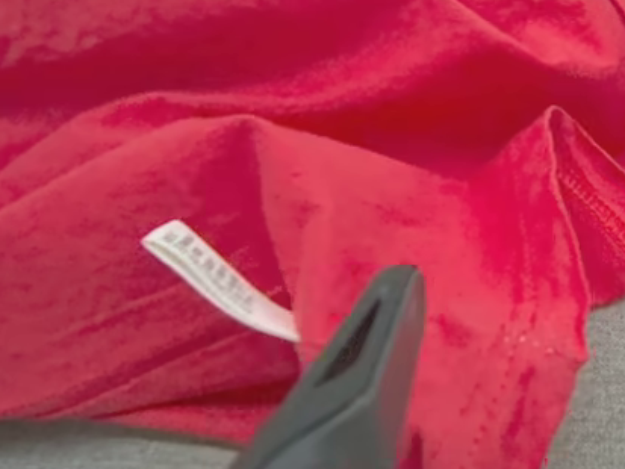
depth from camera for point (194,165)
In meters, please. -> Approx. 0.171 m.
Camera-wise, point (447,43) or point (397,313), which is closer? -> Point (397,313).
In this photo, does point (501,106) lie less than 0.1 m from the point the shot was taken from? -> No.
I'd like the distance from the camera to point (345,127). In meters, please. -> Approx. 0.211 m.
what depth is point (80,433) at
In meters, please. -> Approx. 0.201 m.
the depth at point (38,82), in meters? -> Approx. 0.237 m.
